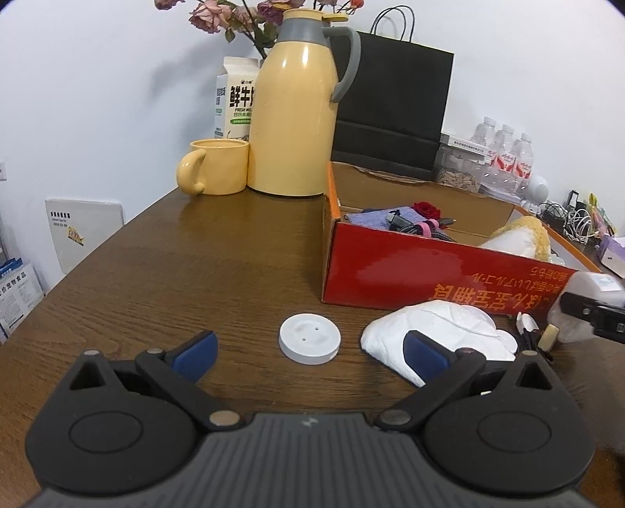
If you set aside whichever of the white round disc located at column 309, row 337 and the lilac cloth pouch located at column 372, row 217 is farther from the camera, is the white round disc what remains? Yes.
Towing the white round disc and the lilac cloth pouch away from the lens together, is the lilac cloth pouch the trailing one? No.
